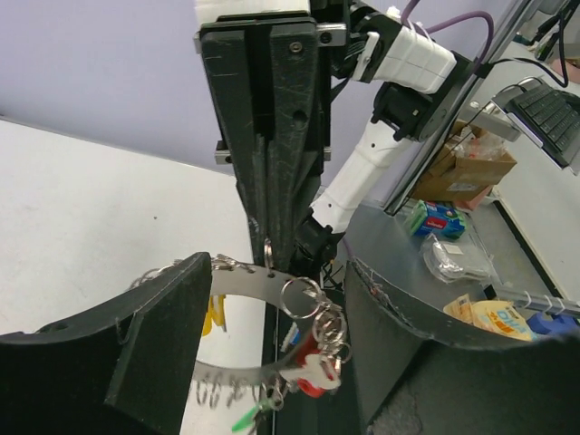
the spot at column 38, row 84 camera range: 77.7 cm
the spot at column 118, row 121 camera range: 83.6 cm
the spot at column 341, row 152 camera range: 88.8 cm
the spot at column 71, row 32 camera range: 70.3 cm
